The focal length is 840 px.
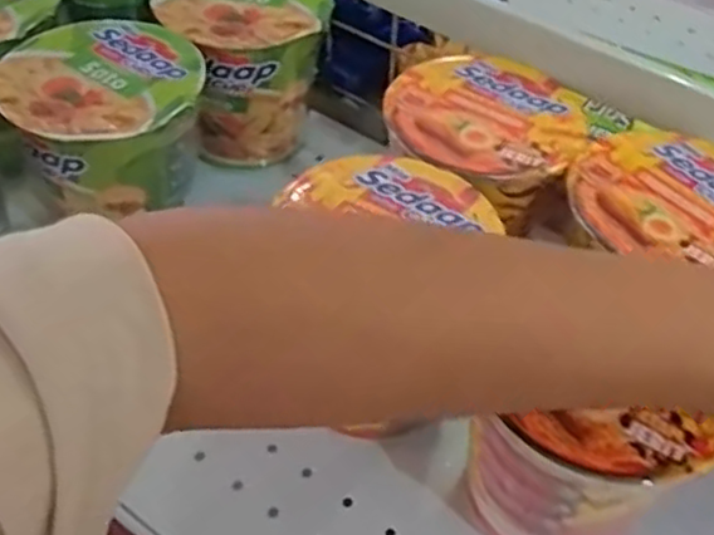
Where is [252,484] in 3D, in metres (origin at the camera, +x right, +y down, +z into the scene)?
(-0.050, 0.103, 0.421)

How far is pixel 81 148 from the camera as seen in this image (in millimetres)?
421

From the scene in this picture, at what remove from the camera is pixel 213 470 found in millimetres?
425

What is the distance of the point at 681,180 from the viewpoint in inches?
16.49

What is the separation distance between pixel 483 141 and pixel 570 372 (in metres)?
0.181

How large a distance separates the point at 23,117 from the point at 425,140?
203 millimetres

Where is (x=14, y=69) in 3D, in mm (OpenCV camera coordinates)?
(-183, -107, 446)

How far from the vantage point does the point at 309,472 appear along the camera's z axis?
42.6 centimetres

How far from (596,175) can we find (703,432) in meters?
0.144

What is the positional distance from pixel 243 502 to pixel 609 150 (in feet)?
0.832

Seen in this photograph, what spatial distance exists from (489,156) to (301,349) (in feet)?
0.638

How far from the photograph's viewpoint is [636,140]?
43.7cm

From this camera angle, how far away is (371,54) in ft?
1.965

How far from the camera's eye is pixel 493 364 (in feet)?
0.915

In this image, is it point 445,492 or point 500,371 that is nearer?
point 500,371

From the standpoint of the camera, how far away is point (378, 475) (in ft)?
1.397

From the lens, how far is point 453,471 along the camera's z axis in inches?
16.71

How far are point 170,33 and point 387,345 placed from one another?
28.8 cm

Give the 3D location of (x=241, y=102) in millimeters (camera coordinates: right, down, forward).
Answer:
(-71, -103, 513)
